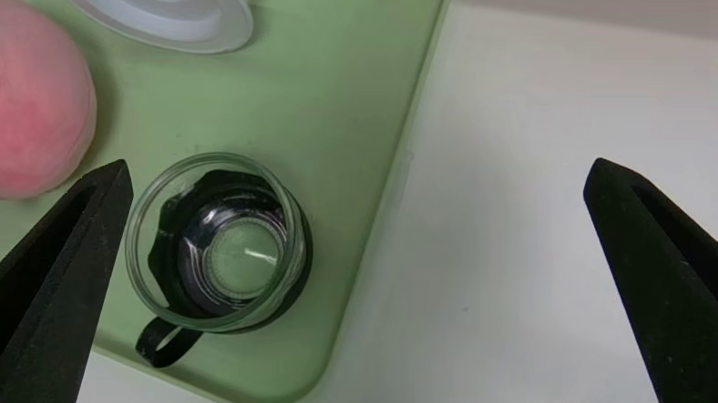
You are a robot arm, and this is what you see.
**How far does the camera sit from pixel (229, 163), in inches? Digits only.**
10.0

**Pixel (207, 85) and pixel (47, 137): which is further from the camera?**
pixel (207, 85)

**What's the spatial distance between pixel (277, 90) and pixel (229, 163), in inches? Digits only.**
2.9

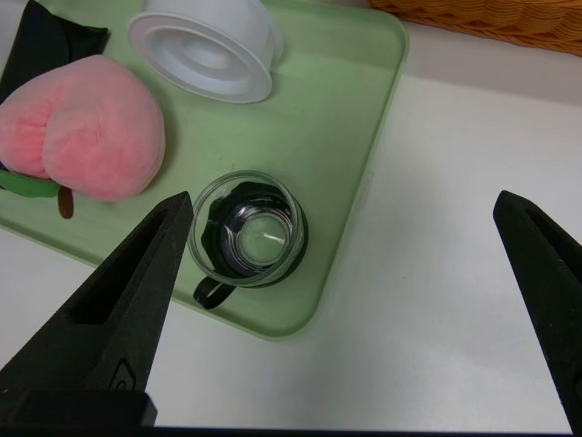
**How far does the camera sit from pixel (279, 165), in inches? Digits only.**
12.4

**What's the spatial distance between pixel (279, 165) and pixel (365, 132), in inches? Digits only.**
2.8

